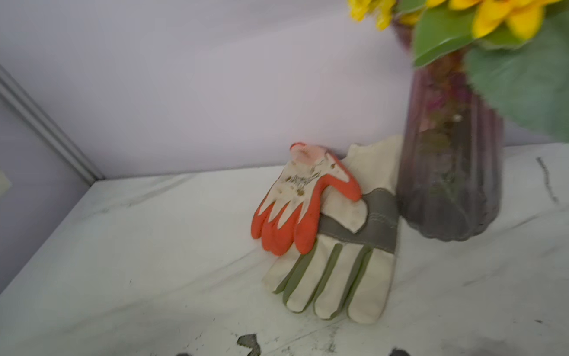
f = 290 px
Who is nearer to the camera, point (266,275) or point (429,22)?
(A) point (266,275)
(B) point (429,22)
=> B
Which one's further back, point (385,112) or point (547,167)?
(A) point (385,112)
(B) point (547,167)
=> A
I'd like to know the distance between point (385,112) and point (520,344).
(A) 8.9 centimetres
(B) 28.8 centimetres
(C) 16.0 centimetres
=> B
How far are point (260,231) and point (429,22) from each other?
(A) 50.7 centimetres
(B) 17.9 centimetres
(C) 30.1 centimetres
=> C
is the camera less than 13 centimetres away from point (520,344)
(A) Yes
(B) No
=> B
